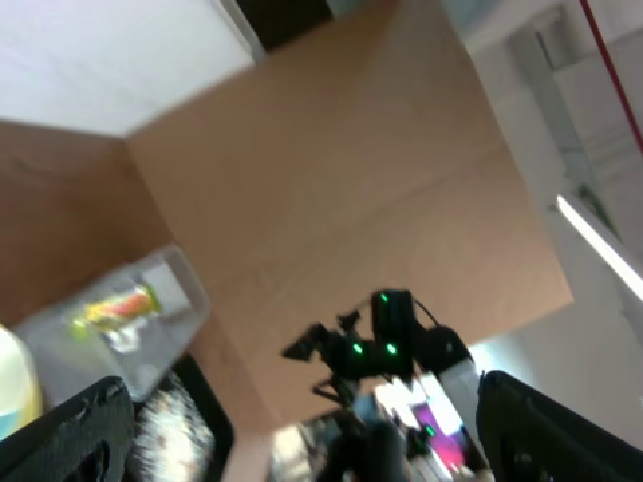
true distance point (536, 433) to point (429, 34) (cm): 100.5
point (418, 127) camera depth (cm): 97.6
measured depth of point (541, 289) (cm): 103.8
